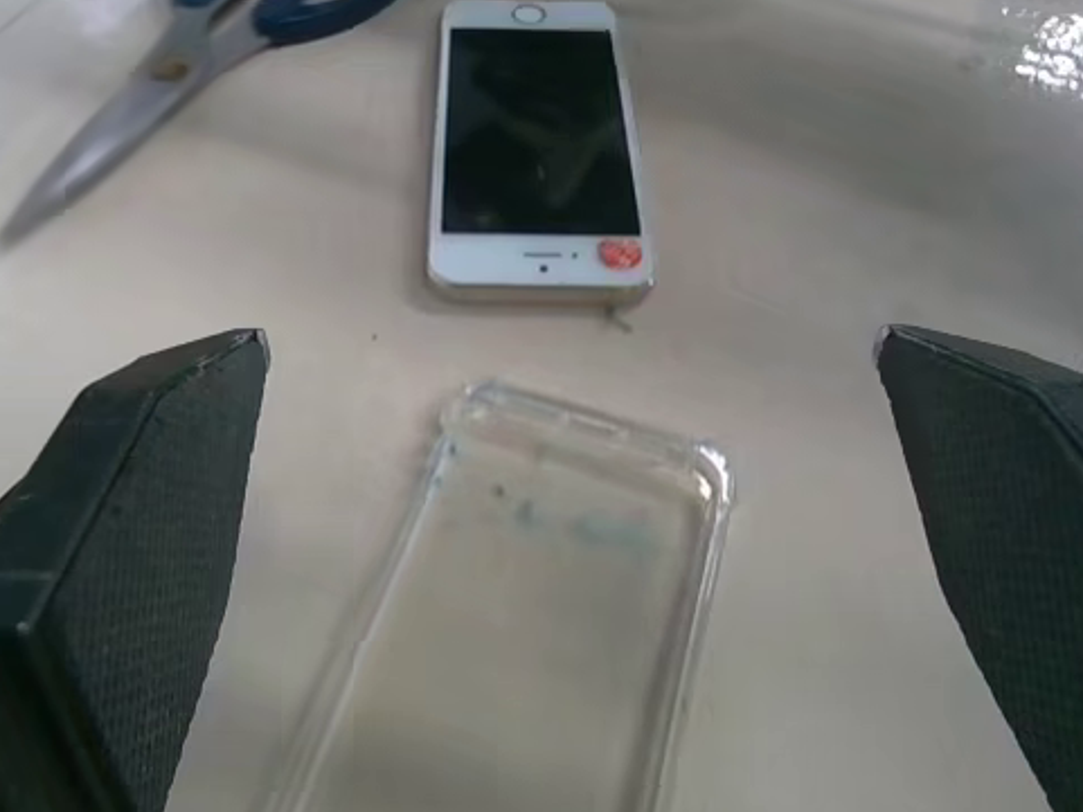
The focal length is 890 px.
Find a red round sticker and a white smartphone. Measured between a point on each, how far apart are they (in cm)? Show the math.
Red round sticker: at (615, 250), depth ≈ 21.3 cm
White smartphone: at (534, 214), depth ≈ 22.1 cm
Difference in the image plane ≈ 2.1 cm
Depth difference = 22.1 - 21.3 = 0.8 cm
Distance = √(difference in the image plane² + depth difference²) = √(2.1² + 0.8²) = 2.2 cm
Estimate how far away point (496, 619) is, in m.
0.163
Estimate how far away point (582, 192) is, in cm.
22.6
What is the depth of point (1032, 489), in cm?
7.3
